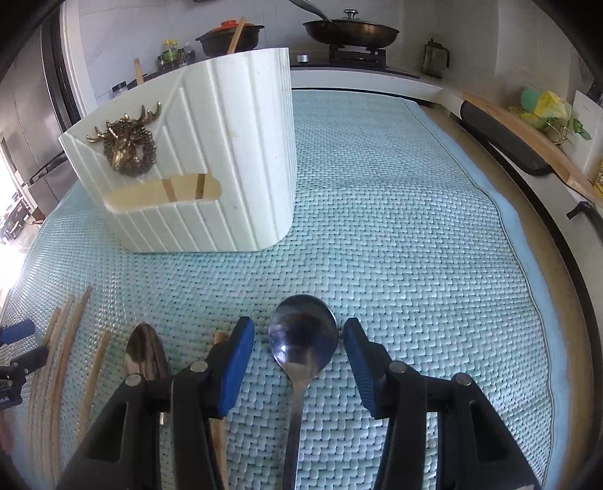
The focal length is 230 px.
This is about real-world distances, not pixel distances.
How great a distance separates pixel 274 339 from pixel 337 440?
6.2 centimetres

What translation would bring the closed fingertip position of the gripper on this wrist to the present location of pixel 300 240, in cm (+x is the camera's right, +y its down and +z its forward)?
(0.1, -5.1, 3.5)

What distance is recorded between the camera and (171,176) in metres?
0.10

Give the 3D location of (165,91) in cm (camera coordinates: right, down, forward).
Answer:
(-5.6, -7.2, 6.7)

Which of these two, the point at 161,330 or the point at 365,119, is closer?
the point at 161,330

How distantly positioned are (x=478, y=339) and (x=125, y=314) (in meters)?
0.24

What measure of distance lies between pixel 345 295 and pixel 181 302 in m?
0.11

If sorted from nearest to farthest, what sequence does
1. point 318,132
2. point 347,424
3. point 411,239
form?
point 347,424
point 411,239
point 318,132

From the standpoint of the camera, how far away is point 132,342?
0.09 metres

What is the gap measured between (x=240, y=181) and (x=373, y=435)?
0.15 m

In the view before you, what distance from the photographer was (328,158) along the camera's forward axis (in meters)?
0.23

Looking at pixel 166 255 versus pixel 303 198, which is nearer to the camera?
pixel 166 255

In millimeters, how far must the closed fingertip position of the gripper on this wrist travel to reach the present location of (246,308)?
33

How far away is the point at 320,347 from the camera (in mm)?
106

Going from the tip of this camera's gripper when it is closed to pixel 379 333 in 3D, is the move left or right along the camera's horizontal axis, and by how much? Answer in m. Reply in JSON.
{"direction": "right", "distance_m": 0.045}

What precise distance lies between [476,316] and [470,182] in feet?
0.59

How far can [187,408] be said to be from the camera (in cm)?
5.4

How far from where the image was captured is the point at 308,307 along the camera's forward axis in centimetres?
11.0

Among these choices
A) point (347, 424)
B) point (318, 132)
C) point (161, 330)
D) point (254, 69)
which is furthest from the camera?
point (318, 132)

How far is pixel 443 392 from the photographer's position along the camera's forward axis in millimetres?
62

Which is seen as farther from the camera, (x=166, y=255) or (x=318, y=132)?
(x=318, y=132)

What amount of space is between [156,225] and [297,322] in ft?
0.38

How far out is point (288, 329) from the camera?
10.9 centimetres

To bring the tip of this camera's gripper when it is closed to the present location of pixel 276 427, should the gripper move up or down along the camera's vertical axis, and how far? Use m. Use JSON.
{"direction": "down", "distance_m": 0.046}

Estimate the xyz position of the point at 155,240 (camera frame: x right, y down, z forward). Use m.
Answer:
(-0.106, -0.015, 0.149)

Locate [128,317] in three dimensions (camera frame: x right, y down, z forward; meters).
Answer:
(-0.123, 0.041, 0.131)

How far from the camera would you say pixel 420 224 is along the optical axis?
0.17 metres
